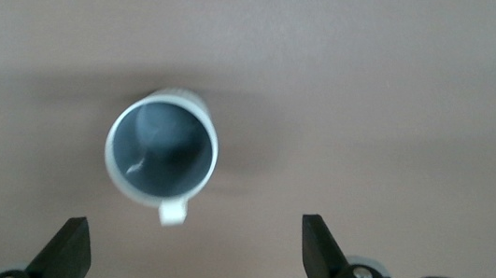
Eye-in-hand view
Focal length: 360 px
distance gripper fingertips→the cup @ (163, 150) in mm?

~200mm

